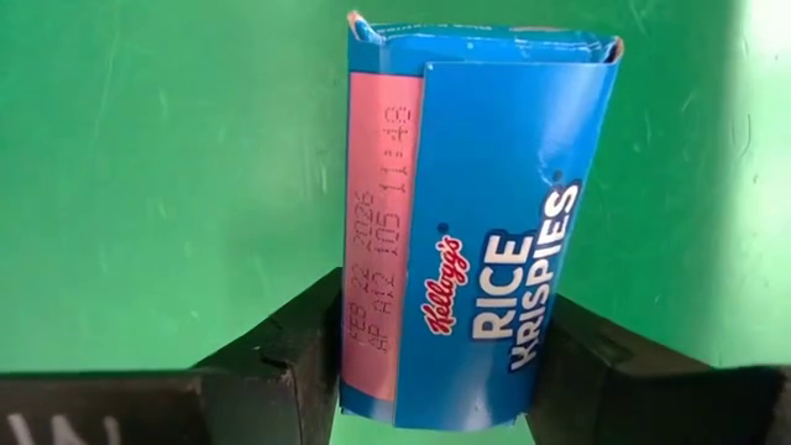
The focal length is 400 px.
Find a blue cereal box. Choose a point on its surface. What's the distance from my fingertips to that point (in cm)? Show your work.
Where the fingertips would meet: at (433, 289), depth: about 10.9 cm
Blue cereal box: at (476, 223), depth: about 6.5 cm
Forward = object depth - fingertip depth = 6.5 - 10.9 = -4.4 cm
Right of the fingertips: about 0.3 cm
Down from the fingertips: about -1.8 cm
Straight-line distance = sqrt(forward^2 + right^2 + down^2) = sqrt((-4.4)^2 + 0.3^2 + (-1.8)^2) = 4.8 cm
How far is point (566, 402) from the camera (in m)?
0.071
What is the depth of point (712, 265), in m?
0.230
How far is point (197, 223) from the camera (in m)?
0.195
